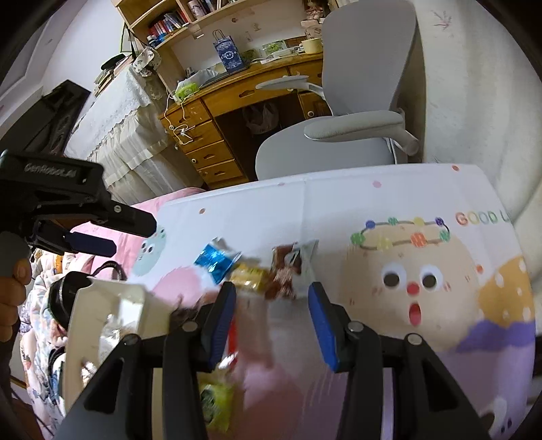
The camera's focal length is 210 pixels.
In this picture, how far from the camera is point (126,181)? [m] Just the number.
=> 1.304
Where along the depth axis is point (184,342), counting from the camera? [m] Just the number.
=> 0.067
From this vantage point, how far off is point (257,202)? [m] Just the number.
=> 0.317
Point (235,395) is how far from the camera? [m] Just the number.
=> 0.168
Looking at this photo, is point (102,253) farther from the camera than point (187,310)? True or false?
=> False.
how far is point (102,253) from point (117,261) in real life
[m] Just the number.
=> 0.614
Camera distance of point (117,261)? [m] Just the number.
=> 0.606
